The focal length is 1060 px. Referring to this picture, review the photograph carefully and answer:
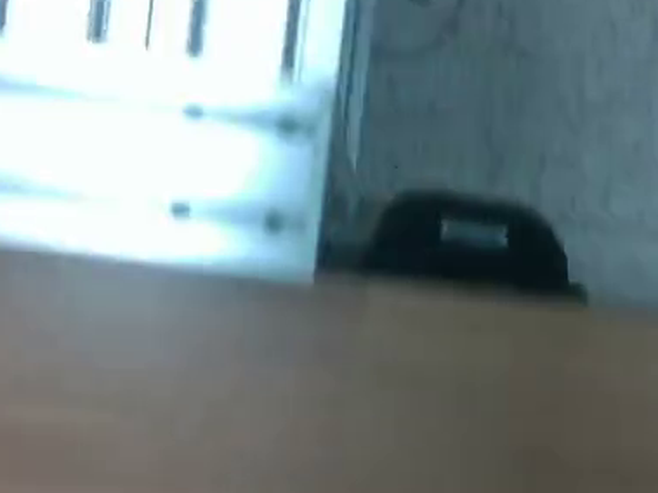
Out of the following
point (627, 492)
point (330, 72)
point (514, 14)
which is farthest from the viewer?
point (514, 14)

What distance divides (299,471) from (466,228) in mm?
325

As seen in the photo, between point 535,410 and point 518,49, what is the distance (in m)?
0.79

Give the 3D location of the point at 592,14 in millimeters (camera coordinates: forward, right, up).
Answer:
(1130, 285, 251)

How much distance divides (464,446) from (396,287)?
0.216 ft

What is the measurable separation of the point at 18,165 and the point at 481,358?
0.588ft

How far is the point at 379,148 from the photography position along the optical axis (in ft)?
3.75

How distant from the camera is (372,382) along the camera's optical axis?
40.1 cm

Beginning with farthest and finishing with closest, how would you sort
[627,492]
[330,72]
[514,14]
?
[514,14], [627,492], [330,72]

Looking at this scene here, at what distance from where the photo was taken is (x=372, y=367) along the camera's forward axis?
401 millimetres

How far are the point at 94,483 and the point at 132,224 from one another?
0.12m

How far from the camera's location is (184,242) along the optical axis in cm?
33.9

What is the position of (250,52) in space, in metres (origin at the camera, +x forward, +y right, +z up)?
(0.335, -0.025, 0.061)

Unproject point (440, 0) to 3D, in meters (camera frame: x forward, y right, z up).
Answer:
(1.134, 0.120, 0.265)

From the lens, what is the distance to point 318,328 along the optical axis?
1.317 ft

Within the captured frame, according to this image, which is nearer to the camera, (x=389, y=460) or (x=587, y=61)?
(x=389, y=460)

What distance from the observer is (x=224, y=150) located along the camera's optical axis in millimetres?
336

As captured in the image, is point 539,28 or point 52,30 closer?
point 52,30

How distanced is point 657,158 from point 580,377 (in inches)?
31.40

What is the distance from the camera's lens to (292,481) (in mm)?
403

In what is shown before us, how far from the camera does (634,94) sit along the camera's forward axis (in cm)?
113.4

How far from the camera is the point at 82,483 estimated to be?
40.3 cm

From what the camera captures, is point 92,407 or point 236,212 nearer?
point 236,212
